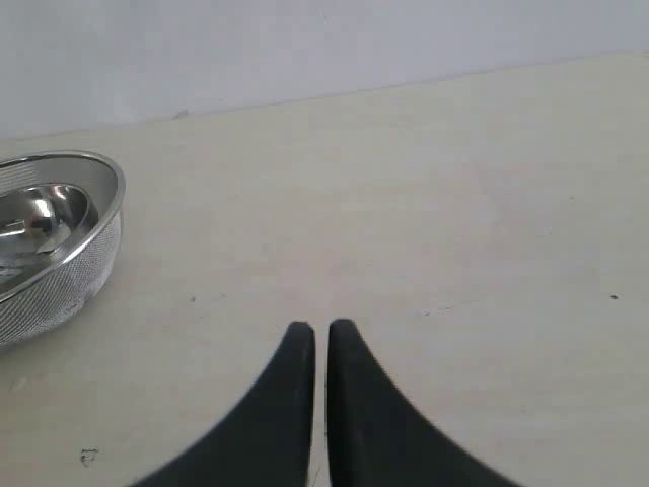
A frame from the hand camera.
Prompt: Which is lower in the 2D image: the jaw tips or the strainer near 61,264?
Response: The jaw tips

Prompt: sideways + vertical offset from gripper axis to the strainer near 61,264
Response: 161 mm left and 63 mm down

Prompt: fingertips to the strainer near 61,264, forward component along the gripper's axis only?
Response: Roughly 187 mm

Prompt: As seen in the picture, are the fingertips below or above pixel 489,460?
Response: Above

